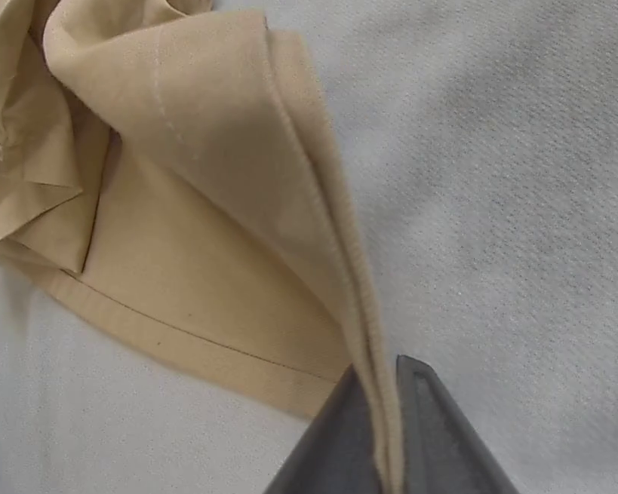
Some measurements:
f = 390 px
farther from viewpoint pixel (414,27) vs pixel (514,417) = Pixel (414,27).
spatial distance pixel (514,417) to pixel (570,173) = 62 mm.
pixel (335,89) observed depth = 131 mm.
dist pixel (222,360) to pixel (518,382) = 85 mm.
straight-line distance pixel (414,27) to pixel (335,89) = 36 mm.
measured depth of pixel (570,173) = 84 mm.
camera-to-pixel (518,382) distance = 84 mm.
camera-to-pixel (222,360) distance = 124 mm.
